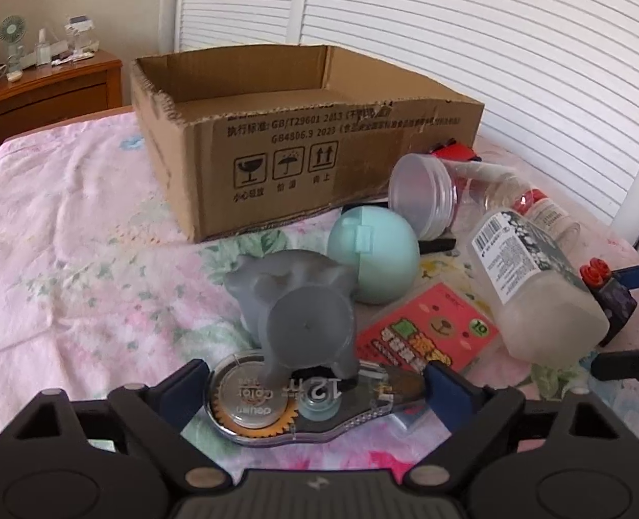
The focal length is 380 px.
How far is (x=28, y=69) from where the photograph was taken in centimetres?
82.0

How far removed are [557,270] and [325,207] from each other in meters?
0.153

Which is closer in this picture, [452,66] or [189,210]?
[189,210]

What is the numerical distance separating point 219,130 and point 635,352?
257mm

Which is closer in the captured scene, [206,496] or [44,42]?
[206,496]

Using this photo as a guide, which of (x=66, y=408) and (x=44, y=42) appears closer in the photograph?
(x=66, y=408)

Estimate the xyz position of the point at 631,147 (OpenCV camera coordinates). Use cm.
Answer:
(44.9, -16.8, 39.3)

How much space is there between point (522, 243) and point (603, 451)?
142 millimetres

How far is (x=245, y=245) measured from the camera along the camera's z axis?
0.727ft

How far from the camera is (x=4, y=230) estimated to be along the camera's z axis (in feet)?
0.666

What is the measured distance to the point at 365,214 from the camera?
0.211 m

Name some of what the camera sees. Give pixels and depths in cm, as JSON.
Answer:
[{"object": "red card", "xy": [429, 336], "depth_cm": 17.5}, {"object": "box", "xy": [307, 137], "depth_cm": 21.2}, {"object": "tape dispenser", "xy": [307, 405], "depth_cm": 12.5}, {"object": "bed", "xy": [67, 239], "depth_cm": 20.5}, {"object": "grey figurine", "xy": [302, 313], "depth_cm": 12.3}]

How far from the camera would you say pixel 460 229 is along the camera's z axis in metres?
0.273

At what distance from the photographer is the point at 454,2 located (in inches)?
19.85

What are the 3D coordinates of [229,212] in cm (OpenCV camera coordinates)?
(-5.2, -2.8, 21.6)

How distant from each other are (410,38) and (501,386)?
64.0 cm

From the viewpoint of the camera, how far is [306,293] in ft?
0.401

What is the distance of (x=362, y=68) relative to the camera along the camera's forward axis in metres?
0.401
